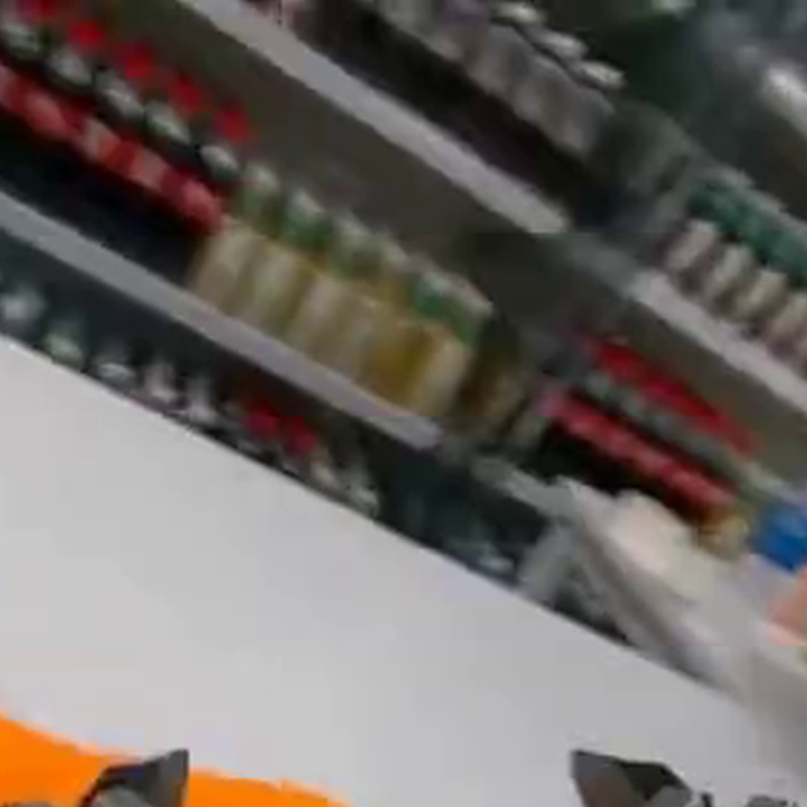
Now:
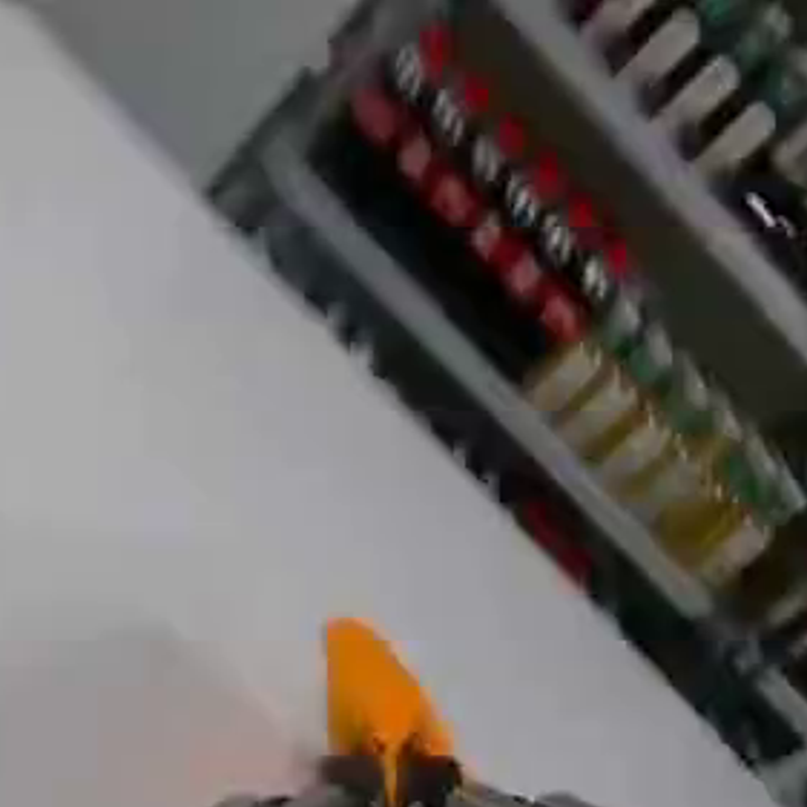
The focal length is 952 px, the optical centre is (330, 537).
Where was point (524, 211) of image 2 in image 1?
[128, 108]
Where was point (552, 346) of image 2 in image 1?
[205, 234]
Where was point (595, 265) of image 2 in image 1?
[215, 141]
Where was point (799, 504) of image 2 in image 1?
[482, 308]
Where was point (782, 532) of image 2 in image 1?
[481, 340]
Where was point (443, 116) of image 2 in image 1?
[12, 35]
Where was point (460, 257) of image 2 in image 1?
[78, 171]
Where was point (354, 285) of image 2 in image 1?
[1, 237]
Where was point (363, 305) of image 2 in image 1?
[15, 257]
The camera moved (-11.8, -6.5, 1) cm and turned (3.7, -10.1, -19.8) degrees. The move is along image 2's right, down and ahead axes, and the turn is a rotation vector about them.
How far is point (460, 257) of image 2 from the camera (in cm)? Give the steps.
Match in image 1: (78, 171)
Lens distortion: small
Corrected for the turn = (78, 171) rotated by (-3.7, 10.1, 19.8) degrees = (373, 213)
Disparity in x = 373 - 460 = -87 px
Pixels from centre = 373 - 330 = 43 px
Depth = (focal length * move right - pixels from centre * move ahead) / disparity = (952 * (-11.8) - 43 * 1) / (-87) = (-11233.6 - 43) / (-87) = -11276.6 / (-87) = 129.6 cm
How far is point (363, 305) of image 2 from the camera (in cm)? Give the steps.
Match in image 1: (15, 257)
Lens distortion: small
Corrected for the turn = (15, 257) rotated by (-3.7, 10.1, 19.8) degrees = (289, 272)
Disparity in x = 289 - 363 = -74 px
Pixels from centre = 289 - 330 = -41 px
Depth = (focal length * move right - pixels from centre * move ahead) / disparity = (952 * (-11.8) - (-41) * 1) / (-74) = (-11233.6 - (-41)) / (-74) = -11192.6 / (-74) = 151.3 cm
